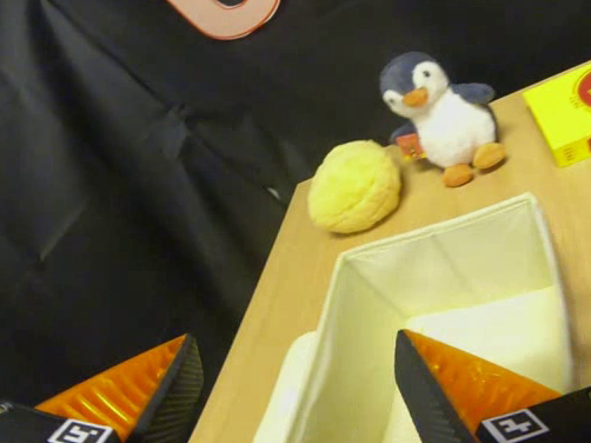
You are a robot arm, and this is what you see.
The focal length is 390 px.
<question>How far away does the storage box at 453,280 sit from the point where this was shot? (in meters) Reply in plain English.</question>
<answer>The storage box at 453,280 appears at a camera distance of 0.342 m.</answer>
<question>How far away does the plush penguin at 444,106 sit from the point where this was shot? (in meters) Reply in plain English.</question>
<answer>The plush penguin at 444,106 appears at a camera distance of 0.516 m.</answer>
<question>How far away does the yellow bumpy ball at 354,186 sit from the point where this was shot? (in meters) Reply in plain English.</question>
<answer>The yellow bumpy ball at 354,186 appears at a camera distance of 0.576 m.</answer>
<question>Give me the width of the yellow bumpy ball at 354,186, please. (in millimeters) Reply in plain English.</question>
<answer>From the image, the width of the yellow bumpy ball at 354,186 is estimated at 142 mm.</answer>
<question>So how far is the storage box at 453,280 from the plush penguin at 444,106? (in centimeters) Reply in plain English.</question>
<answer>The straight-line distance between the storage box at 453,280 and the plush penguin at 444,106 is 29.9 cm.</answer>
